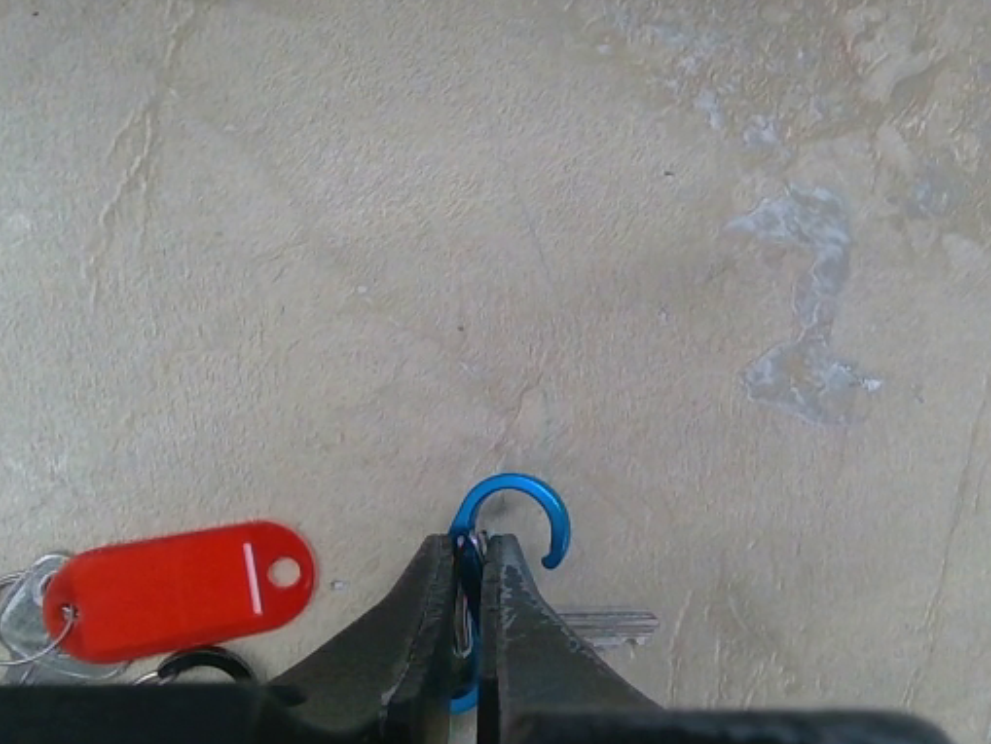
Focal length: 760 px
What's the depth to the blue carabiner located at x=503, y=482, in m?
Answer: Approximately 0.159 m.
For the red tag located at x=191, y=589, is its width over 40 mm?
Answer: Nope.
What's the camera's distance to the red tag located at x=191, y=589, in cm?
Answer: Approximately 14.5 cm.
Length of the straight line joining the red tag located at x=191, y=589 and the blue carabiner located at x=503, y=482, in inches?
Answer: Approximately 2.5 in.
